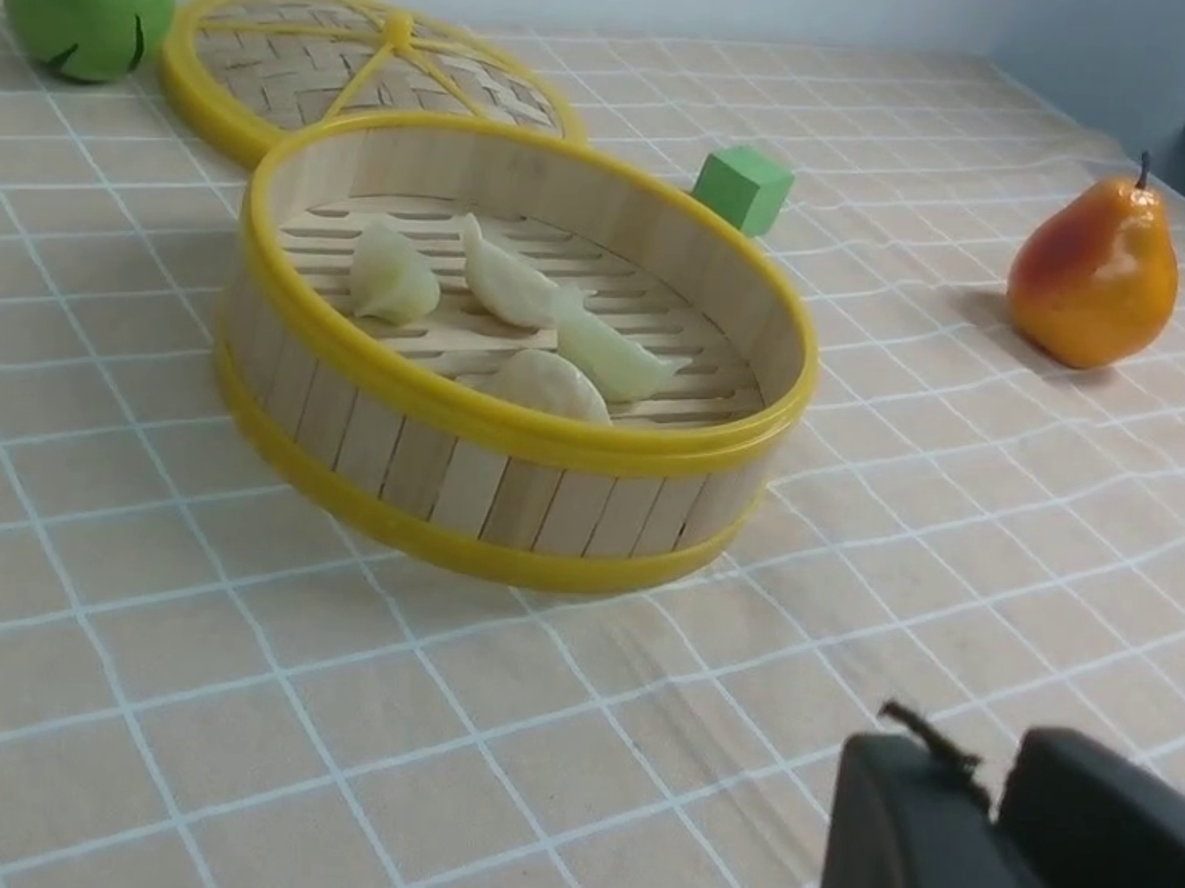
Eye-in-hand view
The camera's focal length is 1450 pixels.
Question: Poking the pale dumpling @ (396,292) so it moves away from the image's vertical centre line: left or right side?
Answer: Right

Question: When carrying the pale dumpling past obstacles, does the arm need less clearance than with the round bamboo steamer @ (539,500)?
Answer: Yes

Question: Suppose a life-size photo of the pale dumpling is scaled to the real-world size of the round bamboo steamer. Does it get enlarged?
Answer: Yes

